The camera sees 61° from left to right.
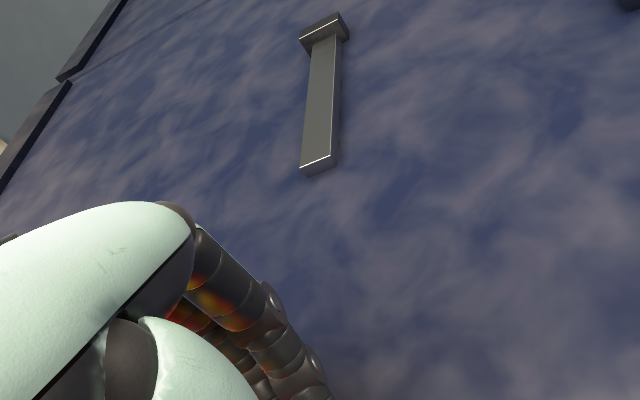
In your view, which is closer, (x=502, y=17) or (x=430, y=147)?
(x=430, y=147)

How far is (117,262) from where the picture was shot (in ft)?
0.310

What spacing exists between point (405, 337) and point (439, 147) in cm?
11.2

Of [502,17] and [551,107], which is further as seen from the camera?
[502,17]

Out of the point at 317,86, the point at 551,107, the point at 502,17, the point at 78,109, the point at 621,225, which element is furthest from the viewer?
the point at 78,109

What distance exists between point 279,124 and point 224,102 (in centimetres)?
9.8

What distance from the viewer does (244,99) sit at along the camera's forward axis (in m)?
0.462

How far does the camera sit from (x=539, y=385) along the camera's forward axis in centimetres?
18.8

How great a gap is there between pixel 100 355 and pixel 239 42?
20.28 inches

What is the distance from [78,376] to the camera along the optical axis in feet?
0.235

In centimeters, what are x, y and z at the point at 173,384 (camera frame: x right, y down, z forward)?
(-2.2, 2.8, 8.4)

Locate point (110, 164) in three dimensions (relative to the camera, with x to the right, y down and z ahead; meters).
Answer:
(-0.200, -0.034, 0.522)

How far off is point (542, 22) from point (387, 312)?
0.199 meters

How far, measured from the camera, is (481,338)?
0.691 feet

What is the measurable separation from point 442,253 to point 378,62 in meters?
0.186

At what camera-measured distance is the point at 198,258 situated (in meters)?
0.142

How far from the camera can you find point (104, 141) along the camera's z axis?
22.54 inches

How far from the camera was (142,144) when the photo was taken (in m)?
0.514

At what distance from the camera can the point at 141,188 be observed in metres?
0.453

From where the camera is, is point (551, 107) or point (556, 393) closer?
point (556, 393)

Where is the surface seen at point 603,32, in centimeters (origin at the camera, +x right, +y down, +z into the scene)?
(14.9, -8.8, 28.7)

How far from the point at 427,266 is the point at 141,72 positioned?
52.7 cm

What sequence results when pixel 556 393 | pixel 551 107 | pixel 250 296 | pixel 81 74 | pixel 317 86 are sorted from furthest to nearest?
1. pixel 81 74
2. pixel 317 86
3. pixel 551 107
4. pixel 556 393
5. pixel 250 296
